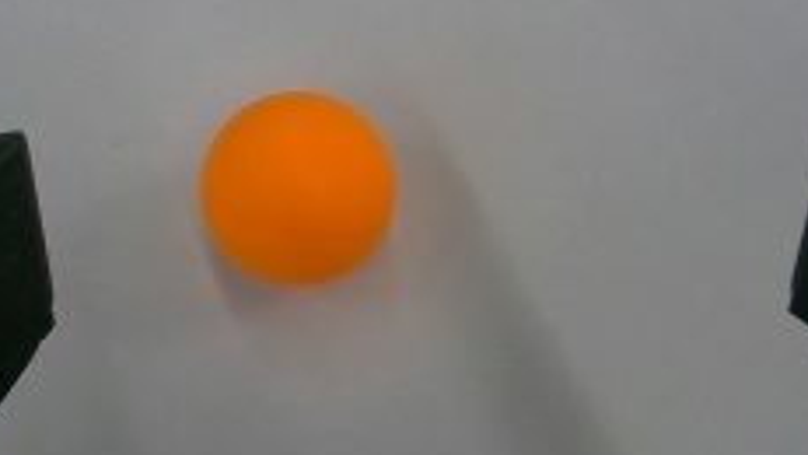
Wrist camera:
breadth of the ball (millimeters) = 39
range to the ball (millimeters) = 142
